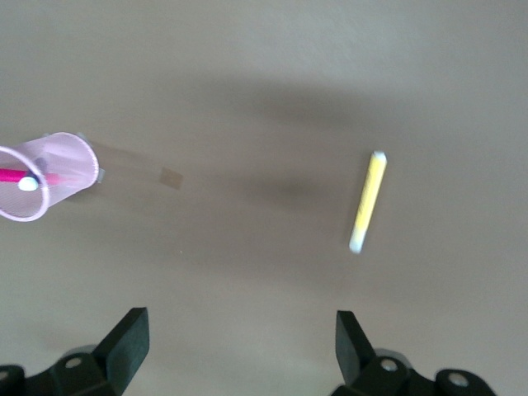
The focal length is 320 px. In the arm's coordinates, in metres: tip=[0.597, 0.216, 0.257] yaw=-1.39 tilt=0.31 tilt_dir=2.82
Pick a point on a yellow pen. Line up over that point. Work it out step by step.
Yellow pen: at (366, 201)
Spot straight below the gripper: (286, 169)
Gap right in the image ~ 0.102 m
Gap up in the image ~ -0.036 m
Image right, in the arm's axes = (cos(yaw), sin(yaw)) = (cos(-1.39), sin(-1.39)) = (0.180, -0.984)
Image up, in the arm's axes = (-sin(yaw), cos(yaw)) = (0.984, 0.180)
Move = gap right * image right + gap up * image up = 0.102 * (0.180, -0.984) + (-0.036) * (0.984, 0.180) = (-0.017, -0.107) m
New position = tip + move = (0.597, 0.216) + (-0.017, -0.107) = (0.580, 0.109) m
Distance to move = sqrt((-0.017)**2 + (-0.107)**2) = 0.108 m
Lined up already (within 0.02 m)? 0.108 >= 0.02, so no
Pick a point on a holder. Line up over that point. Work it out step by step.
Holder: at (49, 173)
Spot straight below the gripper: (286, 169)
Gap right in the image ~ -0.258 m
Gap up in the image ~ 0.014 m
Image right, in the arm's axes = (cos(yaw), sin(yaw)) = (cos(-1.39), sin(-1.39)) = (0.180, -0.984)
Image up, in the arm's axes = (-sin(yaw), cos(yaw)) = (0.984, 0.180)
Move = gap right * image right + gap up * image up = -0.258 * (0.180, -0.984) + 0.014 * (0.984, 0.180) = (-0.033, 0.256) m
New position = tip + move = (0.597, 0.216) + (-0.033, 0.256) = (0.564, 0.472) m
Distance to move = sqrt((-0.033)**2 + 0.256**2) = 0.258 m
Lined up already (within 0.02 m)? 0.258 >= 0.02, so no
